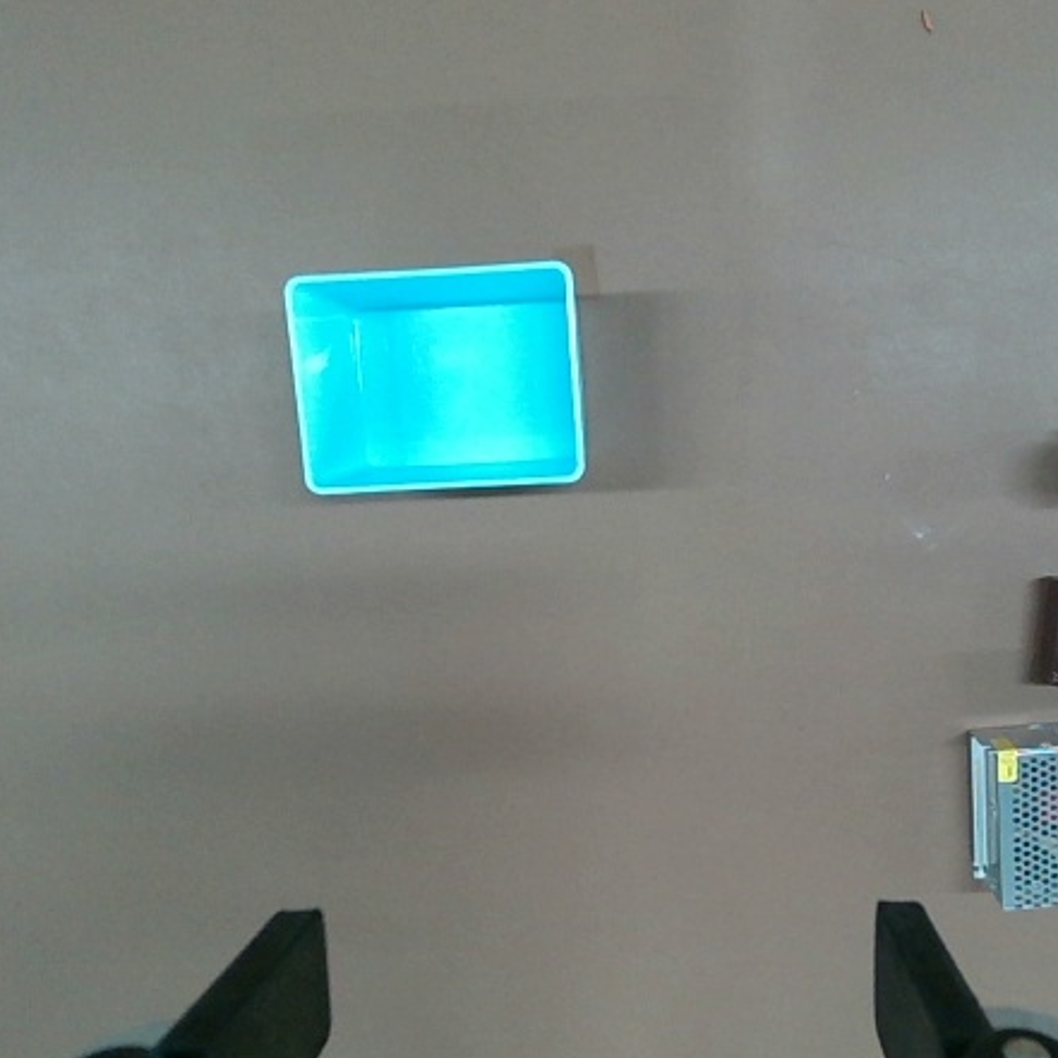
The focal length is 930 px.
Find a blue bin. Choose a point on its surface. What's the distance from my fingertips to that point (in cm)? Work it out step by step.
Where the fingertips would meet: pixel (606, 928), depth ≈ 16.4 cm
Blue bin: pixel (435, 375), depth ≈ 53.2 cm
Ahead = object depth − fingertip depth = 53.2 − 16.4 = 36.8 cm
Right of the fingertips ≈ -12.1 cm
Down from the fingertips ≈ -17.8 cm
Total distance = √(ahead² + right² + down²) = √(36.8² + (-12.1)² + (-17.8)²) = 42.6 cm
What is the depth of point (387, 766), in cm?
57.3
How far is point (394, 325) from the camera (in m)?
0.53
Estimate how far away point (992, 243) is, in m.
0.51
